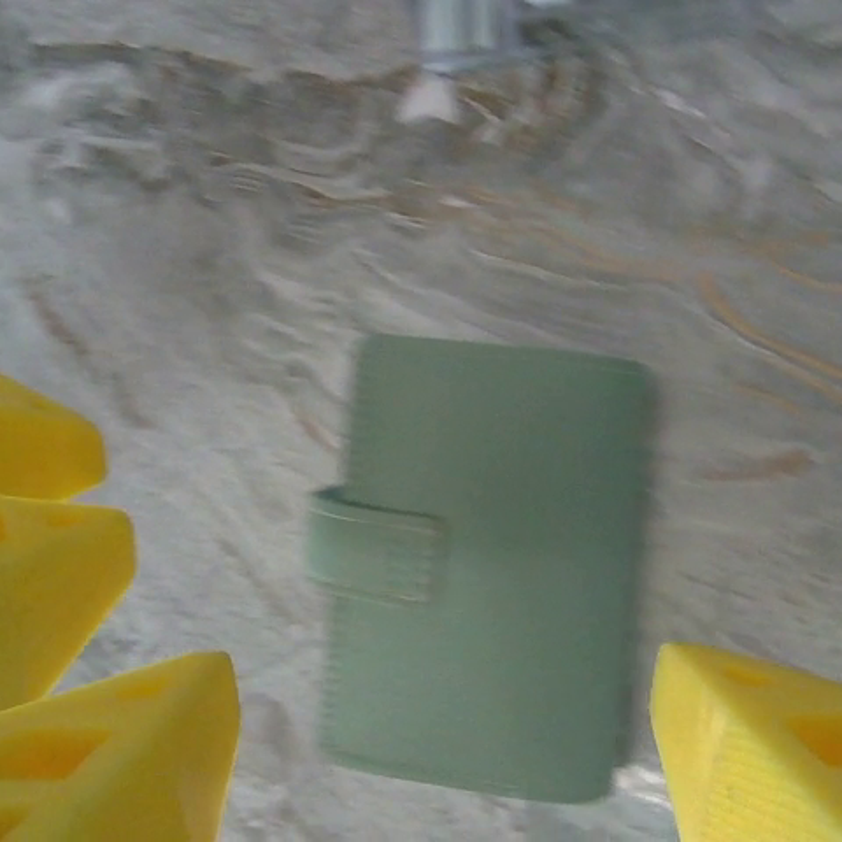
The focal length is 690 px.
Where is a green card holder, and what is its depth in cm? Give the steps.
Location: (476, 539)
Edge pixels: (455, 786), (491, 346)
Size in pixels = sqrt((491 - 455)^2 + (786 - 346)^2) = 441 px
Real size: about 10.5 cm
Distance = focal length * real size / size in pixels = 690 * 10.5 / 441 = 16.4 cm
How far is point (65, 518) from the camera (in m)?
0.12
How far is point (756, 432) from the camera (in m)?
0.16
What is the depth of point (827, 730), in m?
0.07
